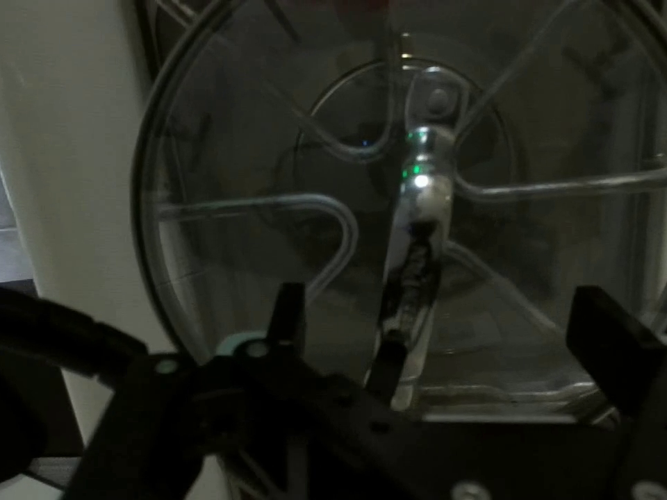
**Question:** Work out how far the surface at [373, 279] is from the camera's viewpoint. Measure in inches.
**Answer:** ~9.0 inches

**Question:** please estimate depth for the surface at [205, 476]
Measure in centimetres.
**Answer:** ~28.6 centimetres

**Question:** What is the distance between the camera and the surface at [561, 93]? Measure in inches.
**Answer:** ~7.9 inches

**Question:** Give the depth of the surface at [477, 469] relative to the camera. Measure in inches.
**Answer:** ~2.9 inches

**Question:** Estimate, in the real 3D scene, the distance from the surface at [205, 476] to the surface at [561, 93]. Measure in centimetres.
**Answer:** ~26.3 centimetres

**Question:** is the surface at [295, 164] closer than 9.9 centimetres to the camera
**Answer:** Nope

